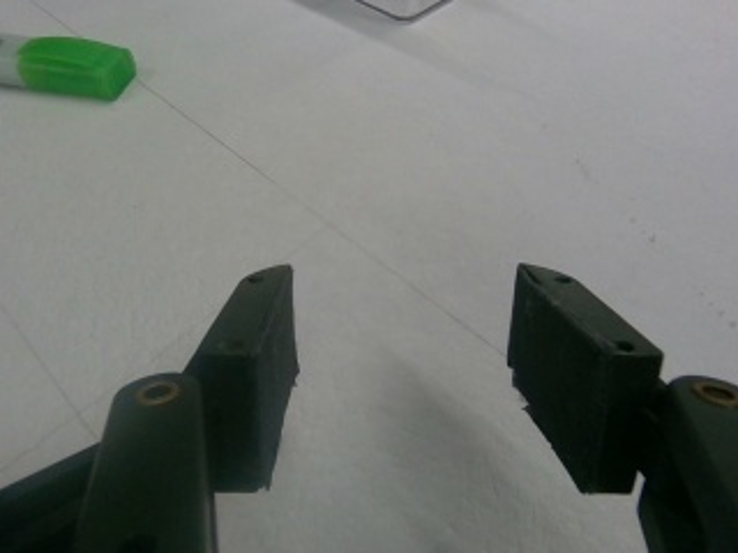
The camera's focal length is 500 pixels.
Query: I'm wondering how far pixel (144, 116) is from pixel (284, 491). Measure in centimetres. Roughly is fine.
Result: 16 centimetres
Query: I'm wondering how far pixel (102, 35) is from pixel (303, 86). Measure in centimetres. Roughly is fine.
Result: 11 centimetres
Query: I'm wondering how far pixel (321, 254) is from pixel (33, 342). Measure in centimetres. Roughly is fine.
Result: 9 centimetres
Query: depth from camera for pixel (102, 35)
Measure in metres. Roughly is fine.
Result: 0.24 metres
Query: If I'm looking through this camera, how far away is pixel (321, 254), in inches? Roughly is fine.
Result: 6 inches
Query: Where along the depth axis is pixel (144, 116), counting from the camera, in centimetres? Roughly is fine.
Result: 20 centimetres
